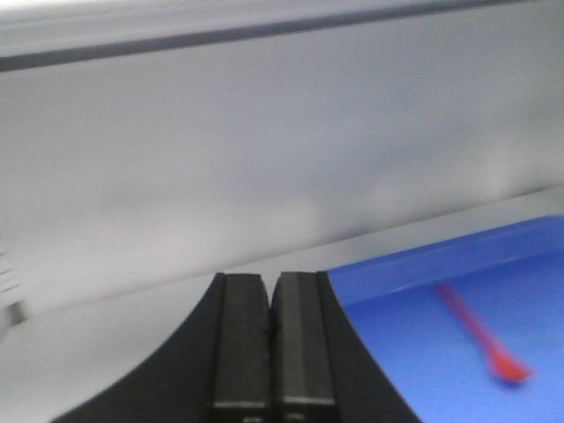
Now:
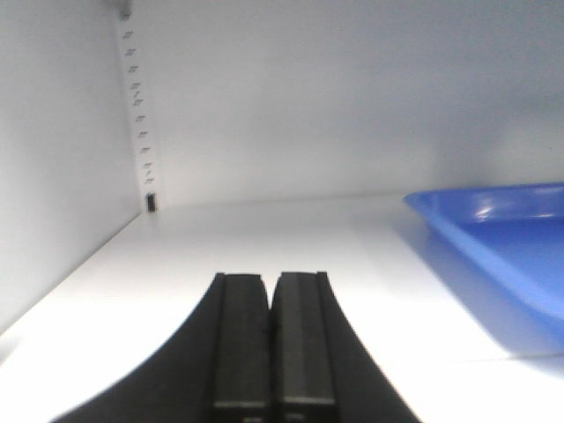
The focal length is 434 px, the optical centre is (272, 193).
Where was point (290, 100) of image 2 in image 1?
[163, 180]
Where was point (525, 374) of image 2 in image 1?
out of view
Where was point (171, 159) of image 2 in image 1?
[33, 262]
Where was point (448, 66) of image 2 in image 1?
[318, 128]
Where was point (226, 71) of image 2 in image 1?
[84, 159]
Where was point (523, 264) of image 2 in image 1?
[402, 376]
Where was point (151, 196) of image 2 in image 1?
[14, 307]
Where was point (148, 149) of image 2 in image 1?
[5, 254]
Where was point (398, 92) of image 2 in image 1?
[274, 157]
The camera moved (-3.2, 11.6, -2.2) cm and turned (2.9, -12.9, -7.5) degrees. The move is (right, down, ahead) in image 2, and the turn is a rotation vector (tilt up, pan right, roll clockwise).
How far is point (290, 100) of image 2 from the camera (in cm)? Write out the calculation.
In image 1: (163, 180)
Lens distortion: small
With the camera's turn undone = (163, 180) rotated by (-2.9, 12.9, 7.5) degrees = (264, 195)
Disparity in y = 195 − 100 = 95 px
Pixels from centre = 195 − 193 = 2 px
Depth = (focal length × move down − pixels from centre × move ahead) / disparity = (434 × 11.6 − 2 × (-2.2)) / 95 = (5034.4 − (-4.4)) / 95 = 5038.8 / 95 = 53.0 cm
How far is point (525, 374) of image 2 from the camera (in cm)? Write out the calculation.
In image 1: out of view, so can't triangulate
Depth ≈ 19.5 cm
